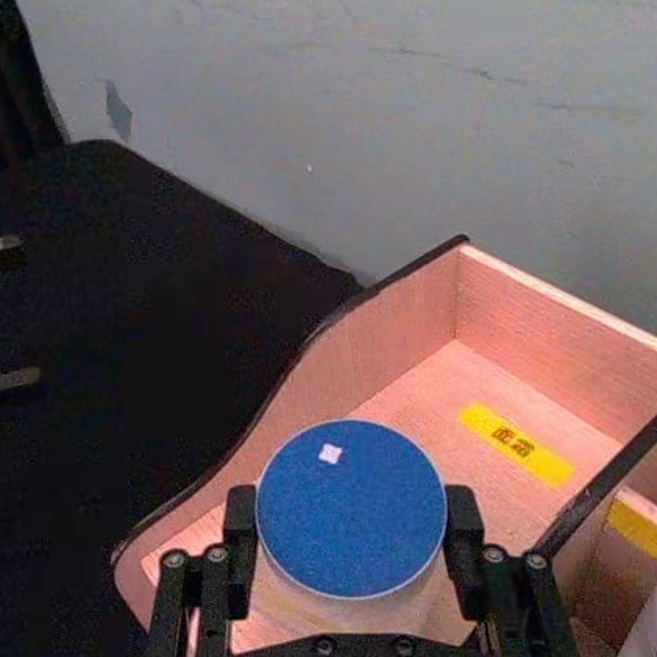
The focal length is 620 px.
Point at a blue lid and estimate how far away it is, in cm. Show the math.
Pixel: (351, 504)
Opposite edges: (256, 508), (445, 508)
Apparent size = 445 - 256 = 189 px
Physical size: about 4.6 cm
Distance from the camera = focal length * physical size / apparent size = 620 * 4.6 / 189 = 15.1 cm
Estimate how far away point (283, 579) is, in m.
0.144
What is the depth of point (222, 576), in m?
0.133
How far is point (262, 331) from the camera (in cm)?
44.7
